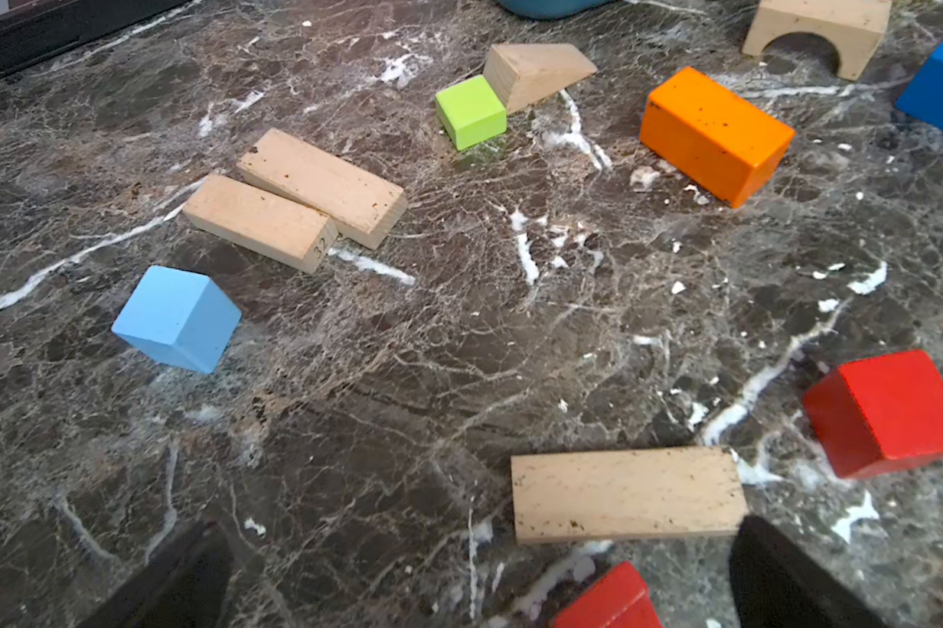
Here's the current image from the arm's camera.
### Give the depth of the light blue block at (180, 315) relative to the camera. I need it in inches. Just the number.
8.0

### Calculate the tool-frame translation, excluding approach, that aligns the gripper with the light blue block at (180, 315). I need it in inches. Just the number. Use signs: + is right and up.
-4.6, -1.0

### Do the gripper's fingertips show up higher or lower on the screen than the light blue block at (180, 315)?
lower

